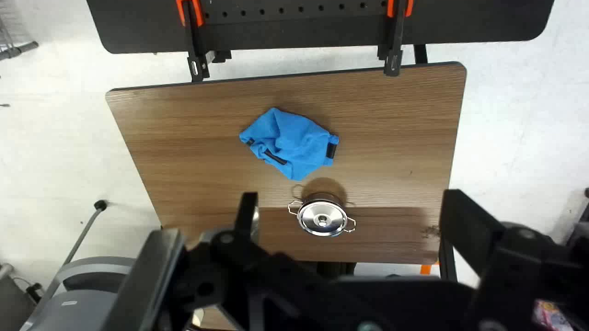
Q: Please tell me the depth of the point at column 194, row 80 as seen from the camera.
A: Looks like 0.513 m.
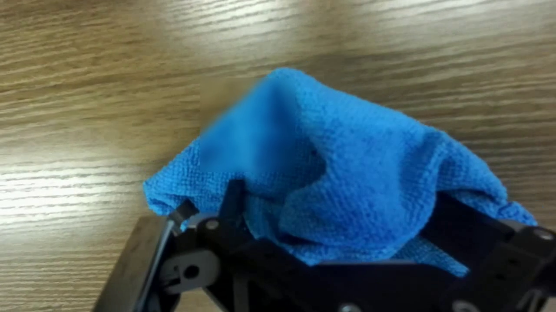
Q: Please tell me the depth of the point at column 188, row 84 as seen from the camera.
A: Looks like 0.158 m.
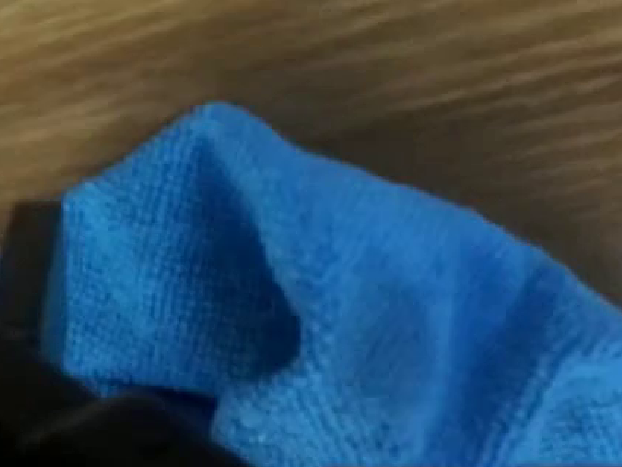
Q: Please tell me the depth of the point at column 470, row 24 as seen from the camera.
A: Looks like 0.215 m.
